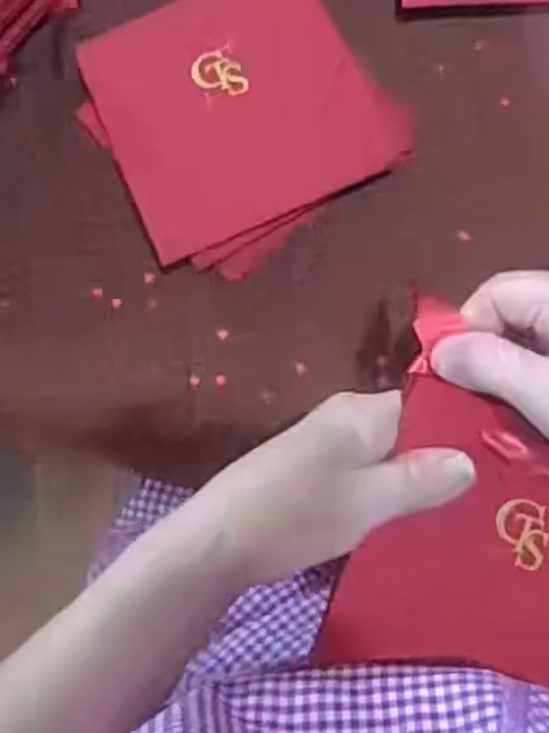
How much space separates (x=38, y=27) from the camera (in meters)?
0.466

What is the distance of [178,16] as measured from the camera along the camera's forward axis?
17.33 inches

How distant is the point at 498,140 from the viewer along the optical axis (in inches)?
17.24

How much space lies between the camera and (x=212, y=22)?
0.439 metres

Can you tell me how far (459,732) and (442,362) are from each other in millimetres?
137

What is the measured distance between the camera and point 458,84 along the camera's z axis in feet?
1.440

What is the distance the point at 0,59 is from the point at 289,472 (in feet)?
1.026

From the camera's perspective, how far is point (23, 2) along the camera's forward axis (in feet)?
1.496

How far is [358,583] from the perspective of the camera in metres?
0.350

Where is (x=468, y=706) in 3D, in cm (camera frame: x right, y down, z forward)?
(7.4, 12.7, 30.9)

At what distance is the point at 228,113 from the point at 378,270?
0.397ft

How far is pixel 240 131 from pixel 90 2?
0.433 ft

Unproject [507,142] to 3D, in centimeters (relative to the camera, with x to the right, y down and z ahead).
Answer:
(13.3, -12.8, 43.8)

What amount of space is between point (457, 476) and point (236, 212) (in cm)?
19.5

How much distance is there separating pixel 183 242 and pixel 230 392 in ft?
0.278

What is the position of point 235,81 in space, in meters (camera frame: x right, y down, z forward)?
(-0.021, -0.159, 0.434)

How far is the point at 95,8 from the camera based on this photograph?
1.545ft

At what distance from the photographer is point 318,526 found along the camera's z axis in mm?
319
